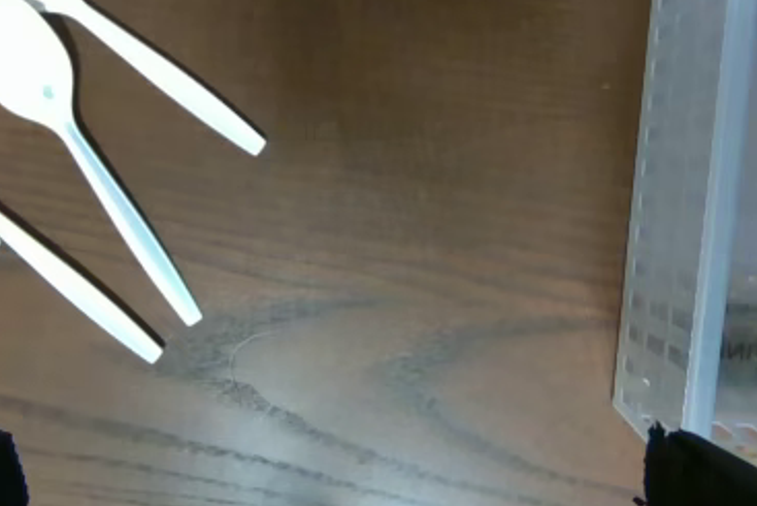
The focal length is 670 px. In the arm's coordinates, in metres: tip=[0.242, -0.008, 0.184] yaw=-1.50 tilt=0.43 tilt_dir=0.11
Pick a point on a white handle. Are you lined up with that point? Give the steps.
White handle: at (139, 236)
Where the gripper would land: (331, 296)
Offset right in the image: about -0.083 m
Offset up in the image: about 0.025 m
Image right, in the arm's axes = (cos(yaw), sin(yaw)) = (cos(-1.50), sin(-1.50)) = (0.071, -0.997)
Image up, in the arm's axes = (-sin(yaw), cos(yaw)) = (0.997, 0.071)
Move = offset right * image right + offset up * image up = -0.083 * (0.071, -0.997) + 0.025 * (0.997, 0.071) = (0.019, 0.085) m
Target = tip + move = (0.242, -0.008) + (0.019, 0.085) = (0.261, 0.077) m
Distance to move = sqrt(0.019^2 + 0.085^2) = 0.087 m
Lined up (within 0.02 m)? 0.087 >= 0.02, so no
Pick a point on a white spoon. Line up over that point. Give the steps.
White spoon: at (11, 42)
Where the gripper would land: (331, 296)
Offset right in the image: about -0.136 m
Offset up in the image: about 0.107 m
Image right, in the arm's axes = (cos(yaw), sin(yaw)) = (cos(-1.50), sin(-1.50)) = (0.071, -0.997)
Image up, in the arm's axes = (-sin(yaw), cos(yaw)) = (0.997, 0.071)
Move = offset right * image right + offset up * image up = -0.136 * (0.071, -0.997) + 0.107 * (0.997, 0.071) = (0.097, 0.143) m
Target = tip + move = (0.242, -0.008) + (0.097, 0.143) = (0.339, 0.135) m
Distance to move = sqrt(0.097^2 + 0.143^2) = 0.173 m
Lined up before moving (within 0.02 m)? 0.173 >= 0.02, so no
